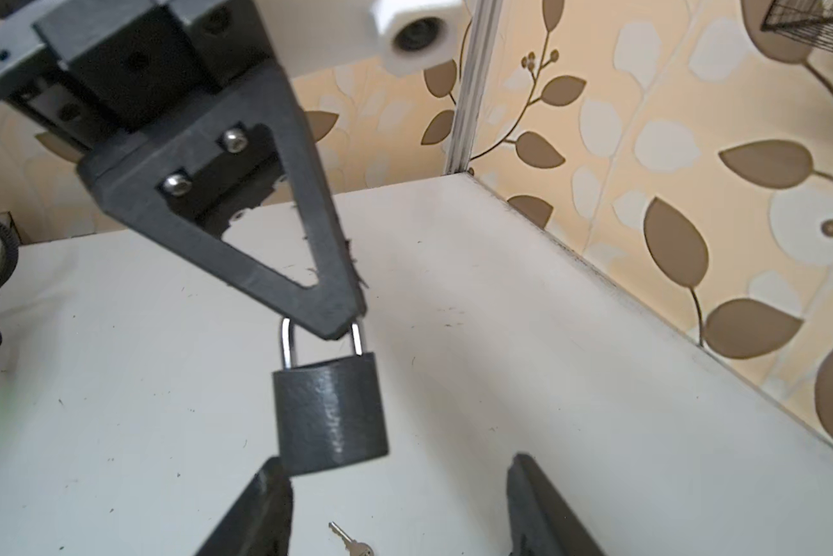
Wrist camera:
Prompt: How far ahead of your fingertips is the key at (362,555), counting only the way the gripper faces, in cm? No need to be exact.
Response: 12 centimetres.

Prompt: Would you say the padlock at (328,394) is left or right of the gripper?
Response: Left.

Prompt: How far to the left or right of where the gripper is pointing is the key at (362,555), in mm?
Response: 25 millimetres left.

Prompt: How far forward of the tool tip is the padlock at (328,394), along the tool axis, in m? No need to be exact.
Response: 0.03 metres.

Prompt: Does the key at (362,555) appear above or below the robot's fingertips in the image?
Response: Below.

